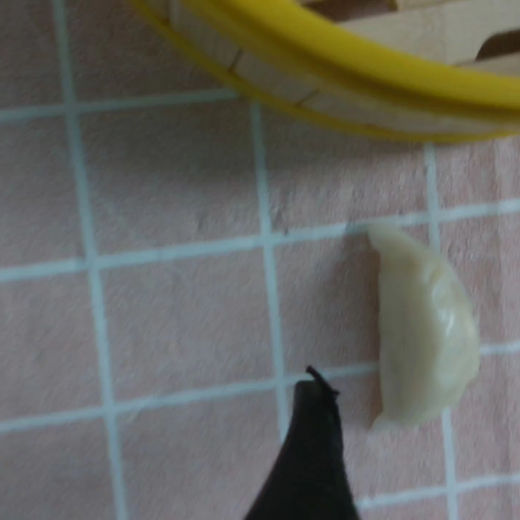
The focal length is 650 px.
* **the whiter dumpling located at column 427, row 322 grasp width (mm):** 29
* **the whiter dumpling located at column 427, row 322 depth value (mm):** 187
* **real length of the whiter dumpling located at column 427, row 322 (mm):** 53
